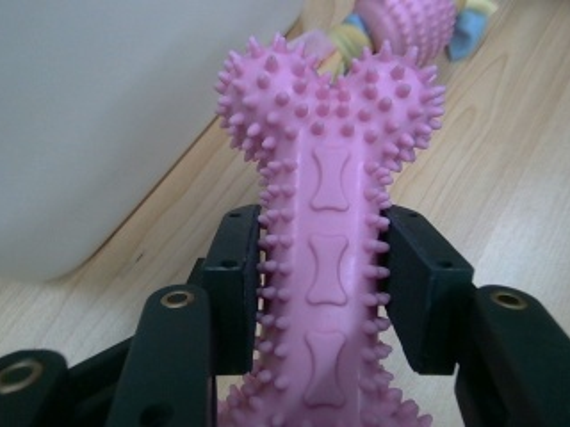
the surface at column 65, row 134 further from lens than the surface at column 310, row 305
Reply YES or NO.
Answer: YES.
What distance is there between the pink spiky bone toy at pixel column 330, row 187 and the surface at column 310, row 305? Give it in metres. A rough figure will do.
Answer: 0.03 meters.
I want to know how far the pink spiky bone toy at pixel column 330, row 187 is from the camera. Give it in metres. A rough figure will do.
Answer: 0.09 meters.
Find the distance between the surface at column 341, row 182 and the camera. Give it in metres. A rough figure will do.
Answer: 0.09 meters.
